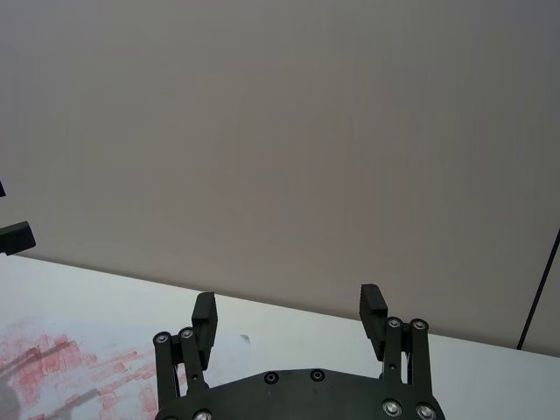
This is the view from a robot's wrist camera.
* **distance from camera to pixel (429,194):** 35 cm
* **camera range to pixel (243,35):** 33 cm
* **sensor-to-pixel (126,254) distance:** 50 cm
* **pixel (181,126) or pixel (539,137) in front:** pixel (539,137)
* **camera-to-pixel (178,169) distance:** 42 cm
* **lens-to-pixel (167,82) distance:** 37 cm
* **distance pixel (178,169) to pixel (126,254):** 17 cm
